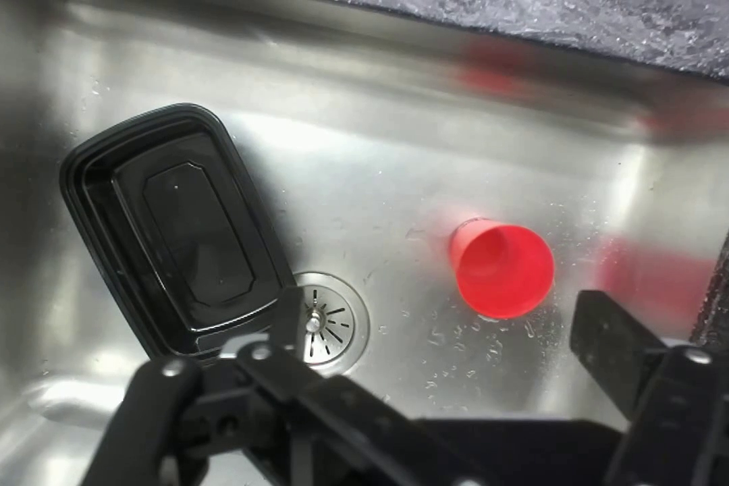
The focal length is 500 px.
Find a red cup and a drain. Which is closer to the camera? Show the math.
Red cup: pixel (503, 270), depth ≈ 40.9 cm
Drain: pixel (327, 324), depth ≈ 48.2 cm
Compare the depths: 40.9 < 48.2
Closer to the camera: red cup
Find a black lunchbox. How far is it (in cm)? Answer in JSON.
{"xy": [196, 230], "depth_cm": 45.7}
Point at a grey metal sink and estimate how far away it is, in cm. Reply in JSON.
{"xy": [358, 169], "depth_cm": 44.4}
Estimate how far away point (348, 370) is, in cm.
49.2
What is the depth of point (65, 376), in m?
0.504
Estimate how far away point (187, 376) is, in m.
0.103
